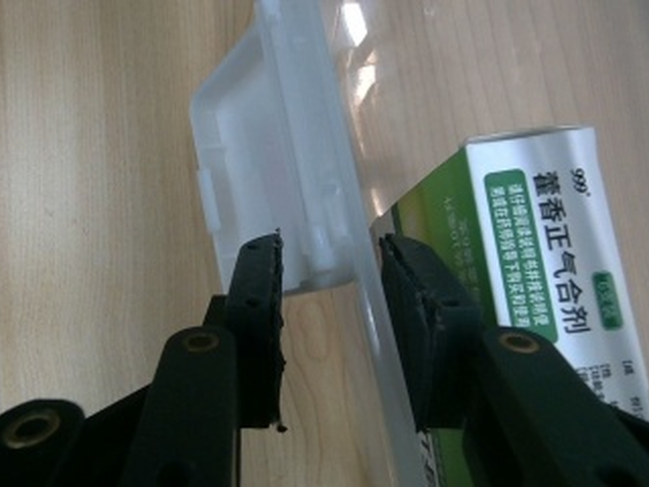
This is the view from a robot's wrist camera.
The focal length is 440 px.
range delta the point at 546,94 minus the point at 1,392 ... 4 centimeters
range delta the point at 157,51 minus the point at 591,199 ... 10 centimeters
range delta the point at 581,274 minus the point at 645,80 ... -12 centimeters
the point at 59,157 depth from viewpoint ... 18 centimeters
